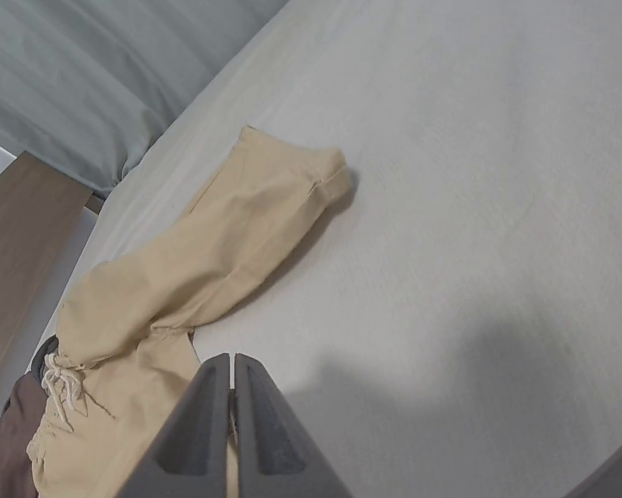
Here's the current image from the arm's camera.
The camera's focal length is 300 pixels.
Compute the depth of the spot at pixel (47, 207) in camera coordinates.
90.3 cm.
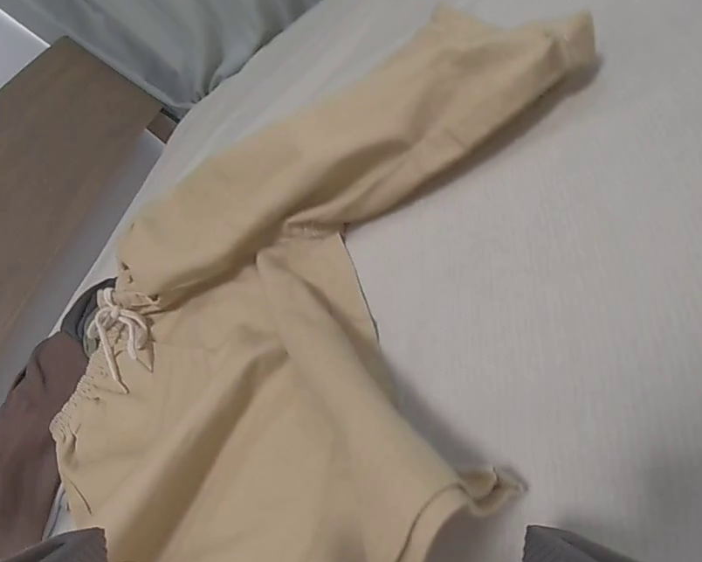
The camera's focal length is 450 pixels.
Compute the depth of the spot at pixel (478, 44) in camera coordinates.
21.4 cm.
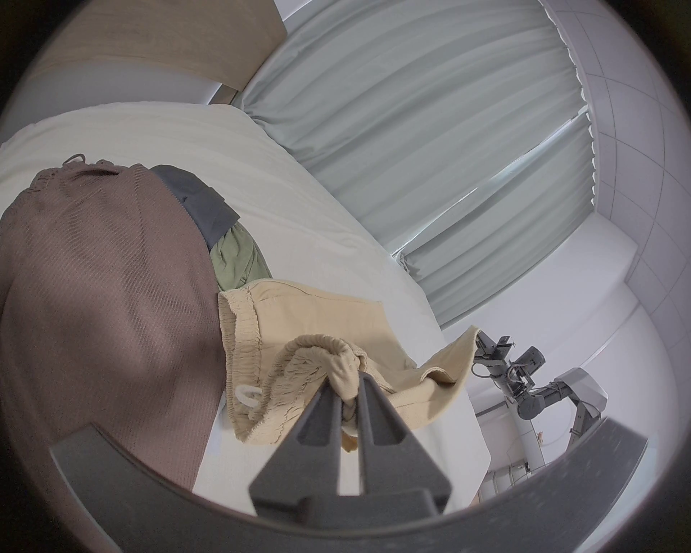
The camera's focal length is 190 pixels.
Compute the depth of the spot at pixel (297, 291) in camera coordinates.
28.0 cm.
